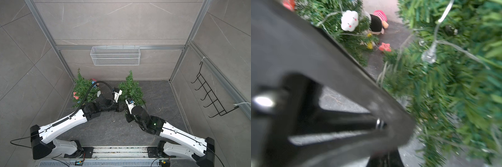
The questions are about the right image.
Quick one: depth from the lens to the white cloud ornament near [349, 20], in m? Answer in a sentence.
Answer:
Looking through the camera, the white cloud ornament near [349, 20] is about 0.26 metres away.
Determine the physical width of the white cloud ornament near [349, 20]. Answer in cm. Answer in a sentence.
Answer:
To grasp the white cloud ornament near [349, 20], the gripper must open about 4 centimetres.
